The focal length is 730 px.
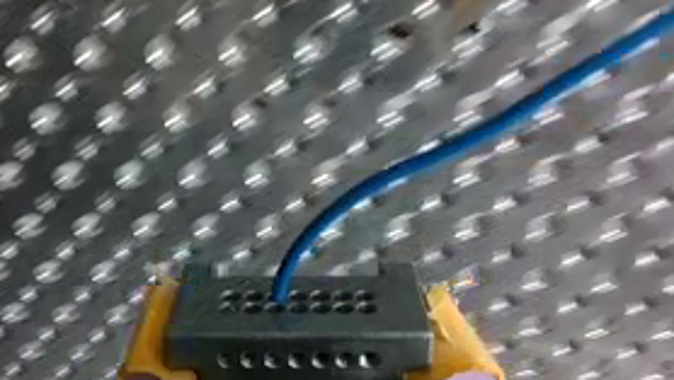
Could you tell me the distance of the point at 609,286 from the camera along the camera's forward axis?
8.99 inches

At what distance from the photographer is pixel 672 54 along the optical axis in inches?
7.28

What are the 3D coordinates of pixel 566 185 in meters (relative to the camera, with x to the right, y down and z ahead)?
(0.063, -0.001, 0.208)

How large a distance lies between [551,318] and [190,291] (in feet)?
0.485

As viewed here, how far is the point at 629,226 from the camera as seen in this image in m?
0.215

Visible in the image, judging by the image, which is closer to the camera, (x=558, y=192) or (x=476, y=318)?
(x=558, y=192)

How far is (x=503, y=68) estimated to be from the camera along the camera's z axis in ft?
0.623

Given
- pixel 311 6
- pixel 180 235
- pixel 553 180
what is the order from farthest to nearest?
pixel 180 235, pixel 553 180, pixel 311 6

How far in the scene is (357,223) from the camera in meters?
0.221

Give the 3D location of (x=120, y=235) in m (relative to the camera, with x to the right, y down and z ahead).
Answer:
(-0.070, 0.015, 0.232)

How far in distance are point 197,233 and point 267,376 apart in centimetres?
11.9

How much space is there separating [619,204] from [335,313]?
0.122 metres

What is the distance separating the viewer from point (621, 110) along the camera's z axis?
0.194 meters

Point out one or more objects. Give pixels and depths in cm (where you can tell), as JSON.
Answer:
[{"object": "blue cable", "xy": [493, 122]}, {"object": "dark grey perforated block", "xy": [301, 318], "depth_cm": 11.7}]

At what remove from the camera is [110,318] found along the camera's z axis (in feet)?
0.835

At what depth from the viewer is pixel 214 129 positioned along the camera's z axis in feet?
0.677

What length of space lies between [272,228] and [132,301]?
6.2 cm
